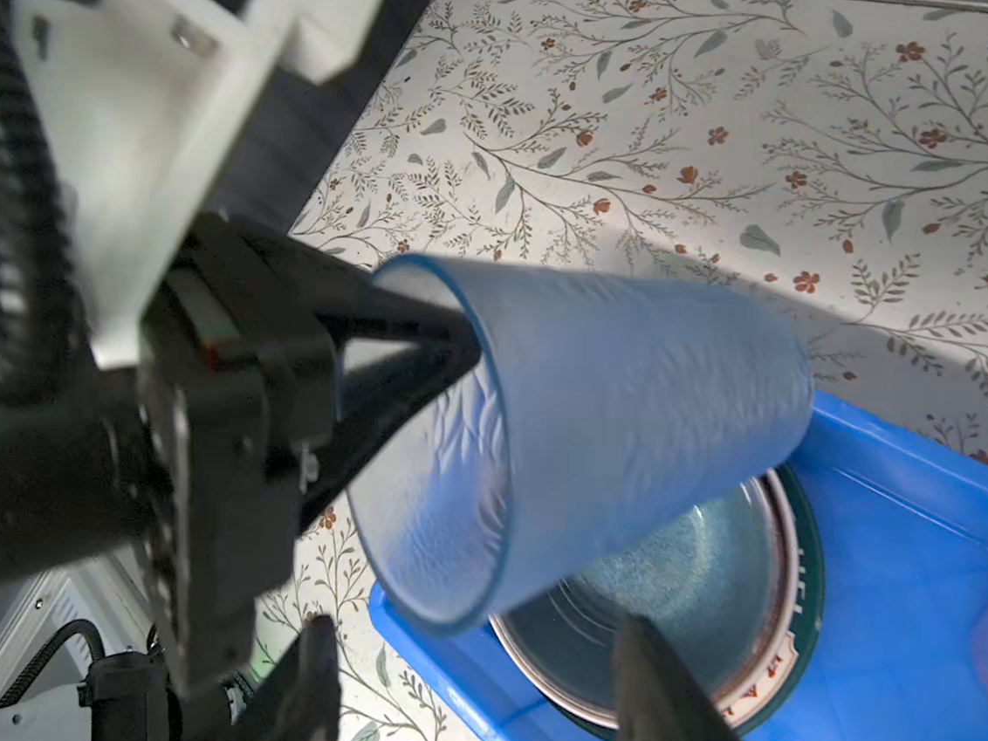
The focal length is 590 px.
- Going by the picture, should the plastic bin @ [944, 529] be shifted left or right to make it less off-centre?
- left
- Suppose the plastic bin @ [944, 529] gets bumped rightward in the photo. Does that move it toward the centre?
- no
